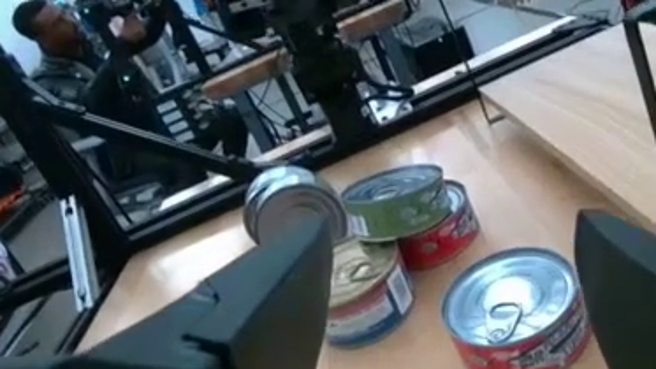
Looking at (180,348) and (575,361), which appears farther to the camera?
(575,361)

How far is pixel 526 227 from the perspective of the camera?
17.72 inches

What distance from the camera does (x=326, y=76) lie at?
2.372ft

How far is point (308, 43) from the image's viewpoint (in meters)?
0.697

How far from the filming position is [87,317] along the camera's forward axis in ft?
2.284

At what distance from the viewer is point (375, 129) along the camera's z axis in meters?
0.777

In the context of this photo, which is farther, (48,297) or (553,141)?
(48,297)

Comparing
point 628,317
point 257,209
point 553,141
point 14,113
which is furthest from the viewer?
point 14,113

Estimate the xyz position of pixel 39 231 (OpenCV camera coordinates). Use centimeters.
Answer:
(-205.2, 32.2, 441.3)

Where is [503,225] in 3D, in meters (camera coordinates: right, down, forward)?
(0.147, 0.034, 0.469)

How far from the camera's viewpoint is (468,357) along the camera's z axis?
339mm

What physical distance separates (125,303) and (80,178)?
0.623 ft

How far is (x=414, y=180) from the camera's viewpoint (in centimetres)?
45.6

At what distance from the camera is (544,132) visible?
1.569 feet

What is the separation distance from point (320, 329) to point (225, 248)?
61.4 centimetres

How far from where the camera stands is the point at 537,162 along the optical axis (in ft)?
1.747

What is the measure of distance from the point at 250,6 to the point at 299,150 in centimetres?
30.3

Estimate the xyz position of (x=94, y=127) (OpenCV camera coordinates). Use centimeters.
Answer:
(-29.4, -7.4, 76.1)

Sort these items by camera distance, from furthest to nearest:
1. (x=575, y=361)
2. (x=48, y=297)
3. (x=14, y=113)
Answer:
(x=48, y=297) > (x=14, y=113) > (x=575, y=361)

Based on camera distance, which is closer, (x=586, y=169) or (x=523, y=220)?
(x=586, y=169)

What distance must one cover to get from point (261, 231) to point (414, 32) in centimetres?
222.3

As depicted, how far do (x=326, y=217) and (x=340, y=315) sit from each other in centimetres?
14.5
